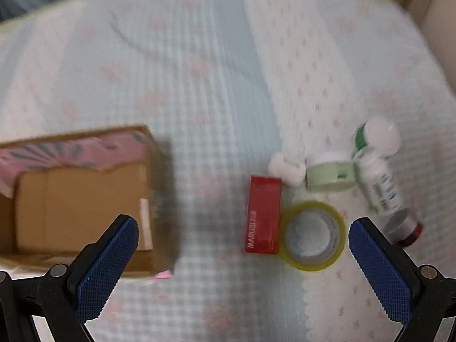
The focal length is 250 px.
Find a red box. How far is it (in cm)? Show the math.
Position in the image: (263, 215)
Edge pixels: (260, 254), (266, 176)
Size in the image = √((266 - 260)² + (254 - 176)²) = 78 px
Physical size ≈ 10.0 cm
Depth = focal length × physical size / size in the image = 250 × 10.0 / 78 = 32.1 cm
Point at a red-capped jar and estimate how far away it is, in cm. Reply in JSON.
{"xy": [405, 227], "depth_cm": 29.7}
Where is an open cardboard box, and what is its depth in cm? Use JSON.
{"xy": [74, 199], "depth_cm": 31.3}
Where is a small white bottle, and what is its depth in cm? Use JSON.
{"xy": [288, 169], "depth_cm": 36.5}
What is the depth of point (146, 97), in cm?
39.6
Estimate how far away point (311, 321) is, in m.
0.284
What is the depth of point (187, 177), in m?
0.353
